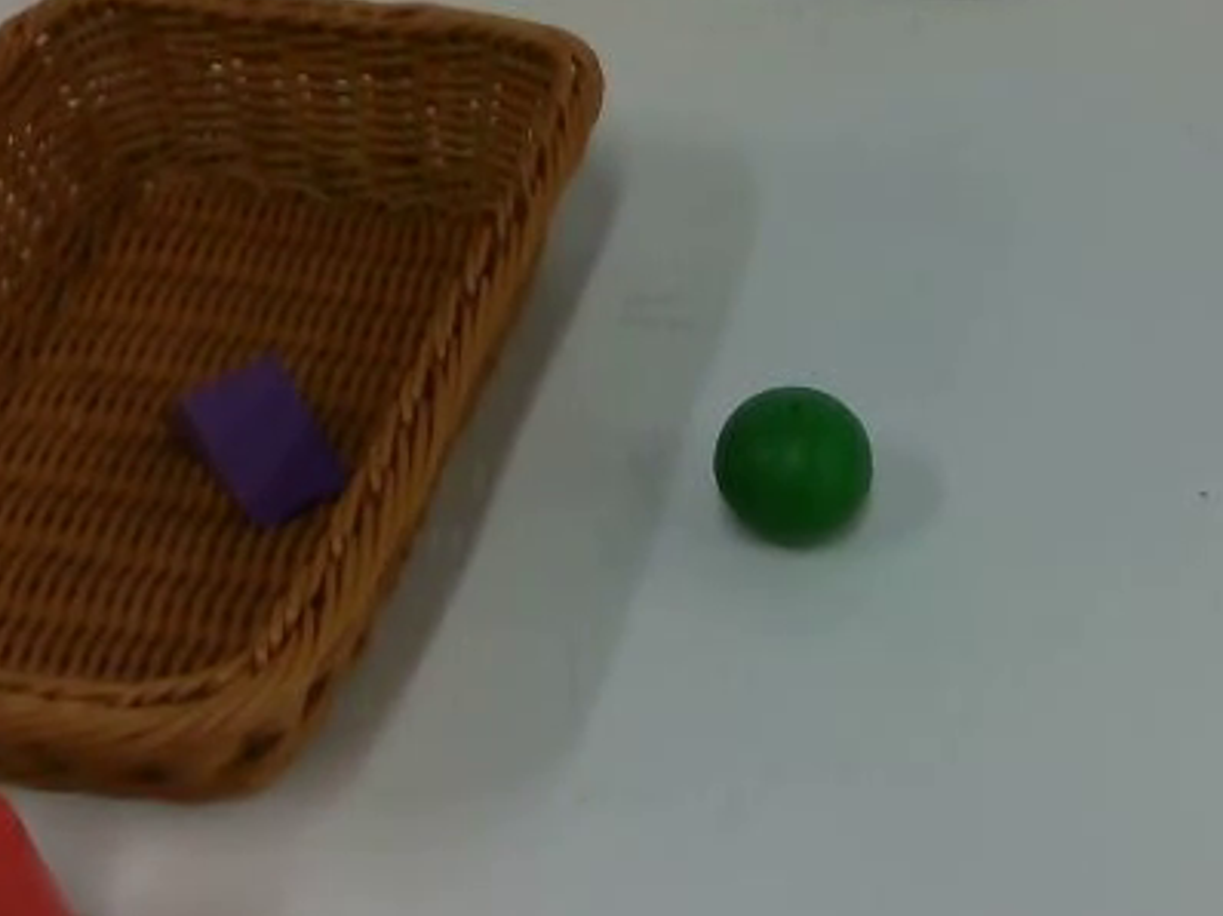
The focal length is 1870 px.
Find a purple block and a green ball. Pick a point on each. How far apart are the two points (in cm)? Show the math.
Purple block: at (253, 428), depth ≈ 51.7 cm
Green ball: at (791, 459), depth ≈ 51.1 cm
Offset in the image plane ≈ 14.8 cm
Depth offset = 51.7 − 51.1 = 0.6 cm
Total distance = √(offset in the image plane² + depth offset²) = √(14.8² + 0.6²) = 14.8 cm
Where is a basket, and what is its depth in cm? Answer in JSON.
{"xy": [176, 182], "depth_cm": 64.5}
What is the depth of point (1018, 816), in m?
0.472
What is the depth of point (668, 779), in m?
0.481
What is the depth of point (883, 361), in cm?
59.1
